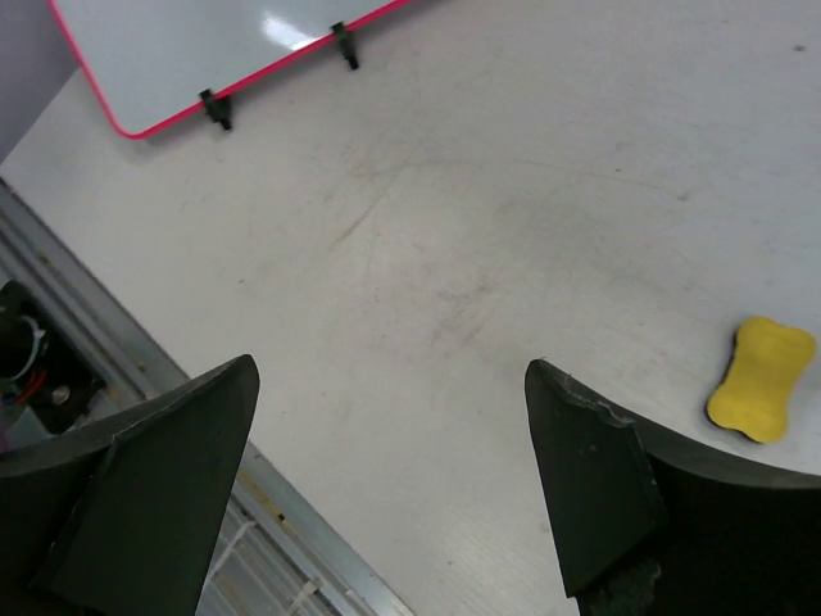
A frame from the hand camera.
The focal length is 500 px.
How long is the yellow eraser physically in inches? Leave out the unit. 2.7
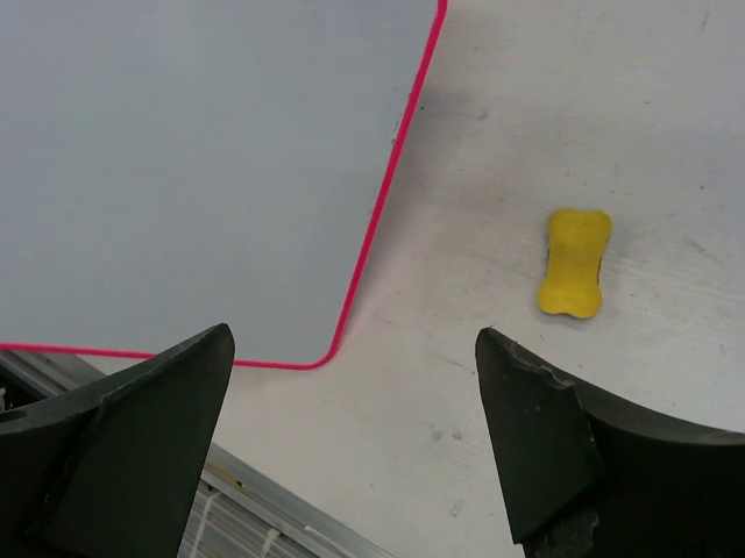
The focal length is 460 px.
How long is the eraser physically in inches? Leave out the unit. 2.7
